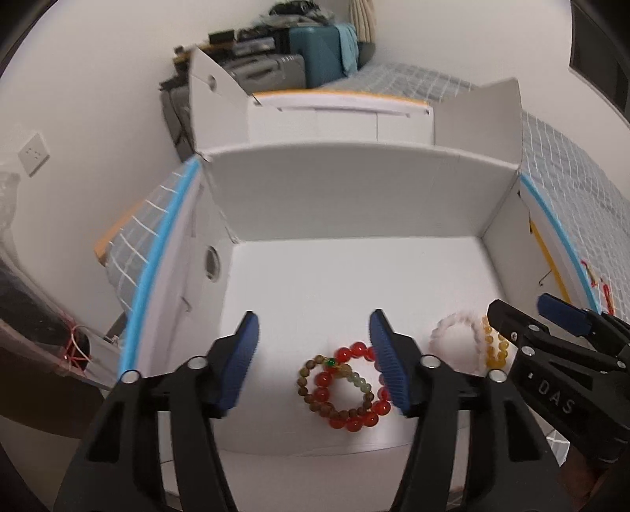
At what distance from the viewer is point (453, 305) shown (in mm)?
223

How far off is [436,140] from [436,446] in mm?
471

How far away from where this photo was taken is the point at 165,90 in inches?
18.91

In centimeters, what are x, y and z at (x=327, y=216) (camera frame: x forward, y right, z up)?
(24.7, 1.4, 4.4)

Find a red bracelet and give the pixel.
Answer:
[356,422]

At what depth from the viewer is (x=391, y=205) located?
0.236 metres

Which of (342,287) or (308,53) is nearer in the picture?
(342,287)

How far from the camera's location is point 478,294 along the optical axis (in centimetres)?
22.9

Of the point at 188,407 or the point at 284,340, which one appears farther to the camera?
the point at 284,340

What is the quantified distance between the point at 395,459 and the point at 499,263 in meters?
0.251

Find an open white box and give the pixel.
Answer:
(354, 189)

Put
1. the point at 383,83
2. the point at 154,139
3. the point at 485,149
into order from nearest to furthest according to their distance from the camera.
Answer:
the point at 485,149, the point at 154,139, the point at 383,83

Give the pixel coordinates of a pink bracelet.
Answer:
[452,335]

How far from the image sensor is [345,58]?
29.58 inches

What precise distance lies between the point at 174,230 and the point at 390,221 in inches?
8.34

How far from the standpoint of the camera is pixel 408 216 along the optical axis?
0.817 feet

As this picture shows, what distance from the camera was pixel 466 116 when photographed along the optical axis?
0.269 metres

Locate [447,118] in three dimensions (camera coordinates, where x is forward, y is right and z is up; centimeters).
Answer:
(32.1, 23.4, 24.5)

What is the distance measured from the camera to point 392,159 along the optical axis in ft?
0.633

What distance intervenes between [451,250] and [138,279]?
399 mm
